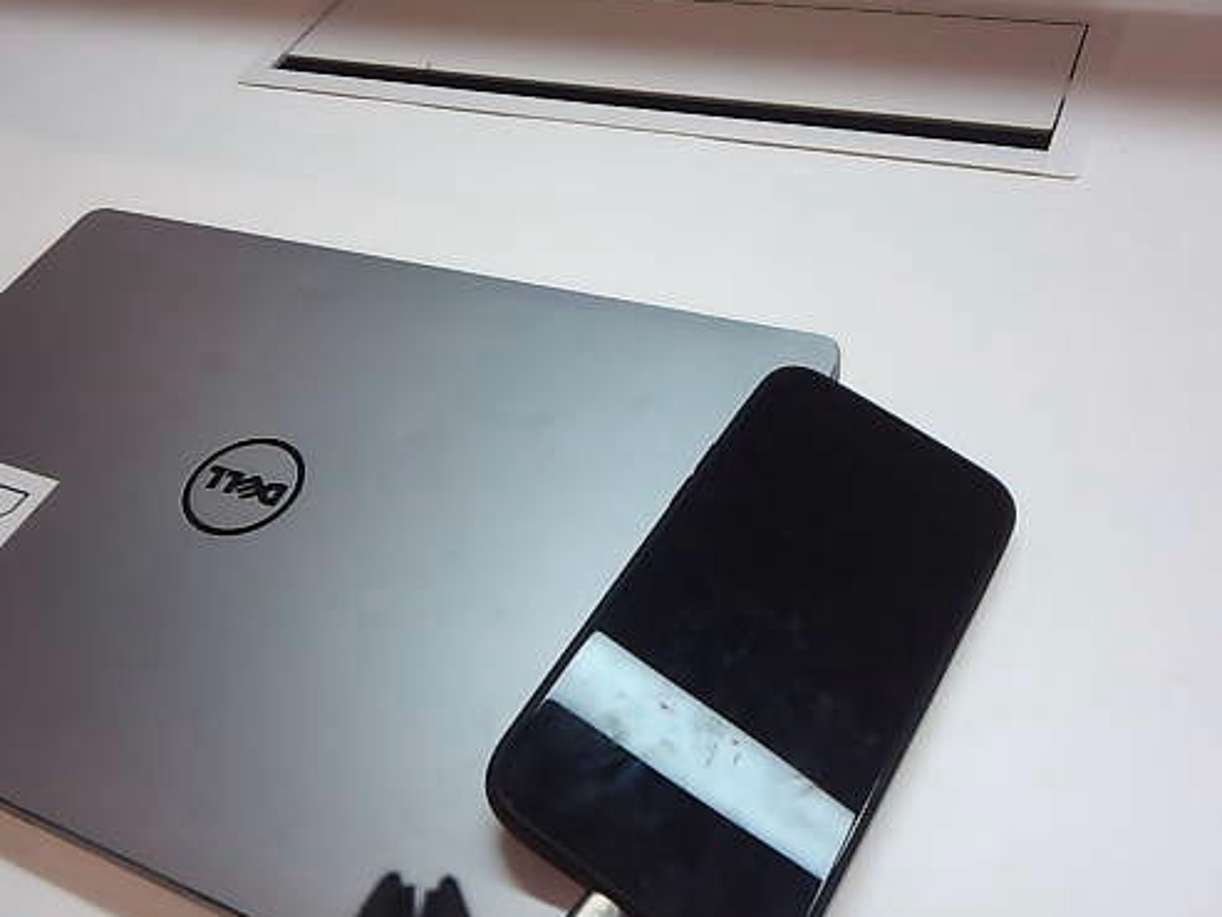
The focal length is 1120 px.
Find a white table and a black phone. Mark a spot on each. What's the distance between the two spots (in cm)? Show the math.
White table: at (1111, 838), depth ≈ 26.4 cm
Black phone: at (764, 640), depth ≈ 28.3 cm
Gap in the image plane ≈ 8.8 cm
Depth gap = 28.3 - 26.4 = 1.9 cm
Distance = √(gap in the image plane² + depth gap²) = √(8.8² + 1.9²) = 9.0 cm
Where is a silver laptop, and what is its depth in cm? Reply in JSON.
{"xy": [343, 541], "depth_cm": 33.7}
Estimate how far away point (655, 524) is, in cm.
32.2
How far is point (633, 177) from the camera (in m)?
0.47
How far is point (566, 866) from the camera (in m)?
0.25
